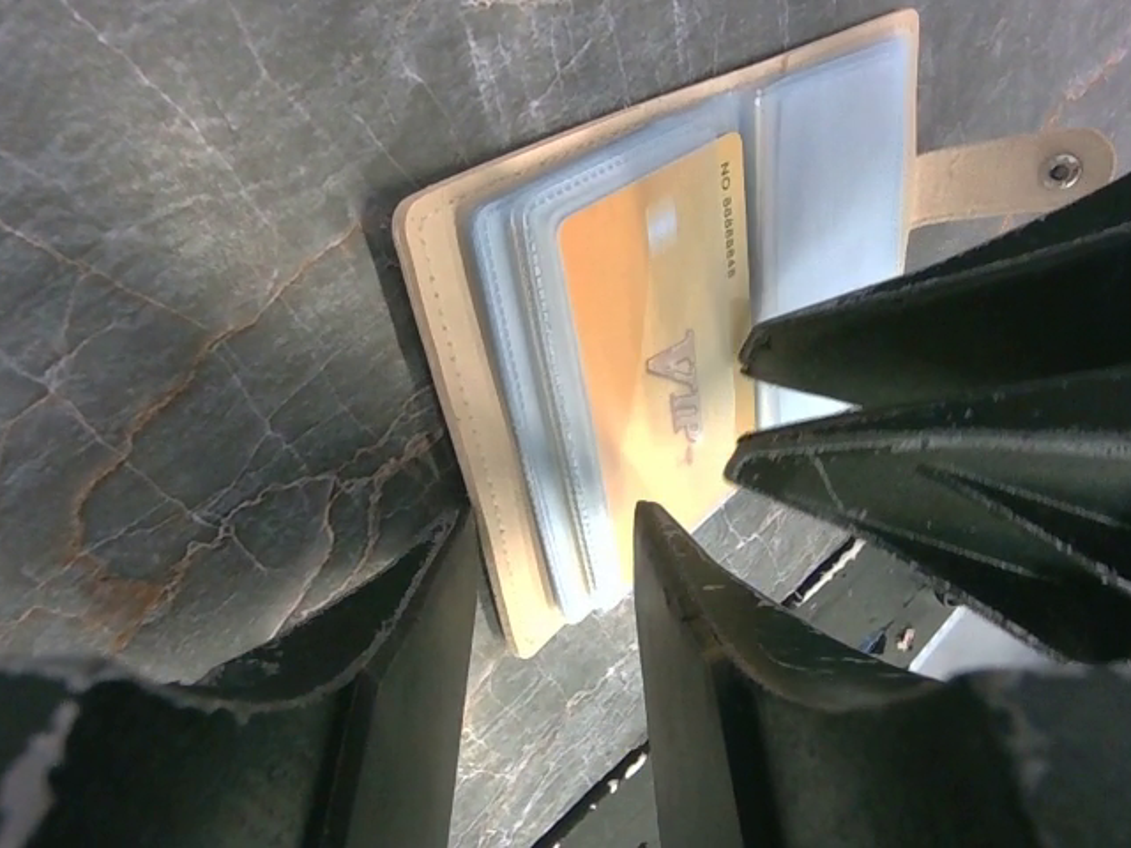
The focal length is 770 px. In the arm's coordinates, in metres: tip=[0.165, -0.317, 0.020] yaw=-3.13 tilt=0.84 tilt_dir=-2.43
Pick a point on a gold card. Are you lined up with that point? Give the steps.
Gold card: pixel (656, 239)
Where the gripper would land if lowered straight down: (528, 508)
Gap right in the image ≈ 0.034 m
Gap up in the image ≈ 0.050 m
Image right, in the arm's axes = (cos(yaw), sin(yaw)) = (cos(-3.13), sin(-3.13)) = (-1.000, -0.012)
Image up, in the arm's axes = (-sin(yaw), cos(yaw)) = (0.012, -1.000)
Move = gap right · image right + gap up · image up = 0.034 · (-1.000, -0.012) + 0.050 · (0.012, -1.000) = (-0.033, -0.050) m
Target = tip + move = (0.165, -0.317) + (-0.033, -0.050) = (0.132, -0.367) m
Length of the move = √((-0.033)² + (-0.050)²) = 0.060 m
Lined up (within 0.02 m)? 0.060 ≥ 0.02, so no
